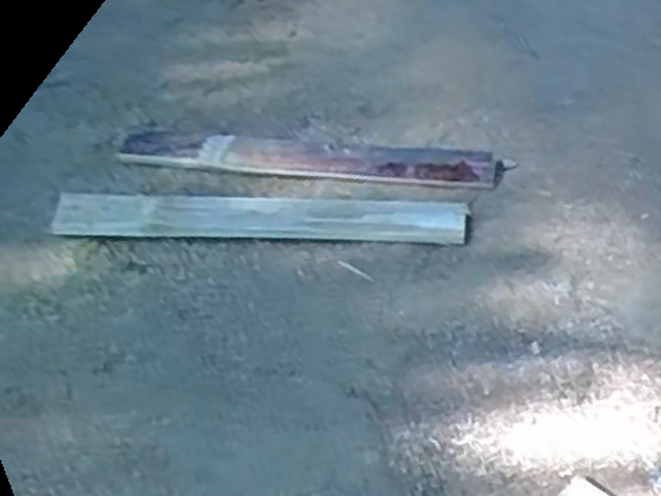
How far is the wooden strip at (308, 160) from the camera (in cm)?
73.4
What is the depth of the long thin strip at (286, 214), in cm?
67.6
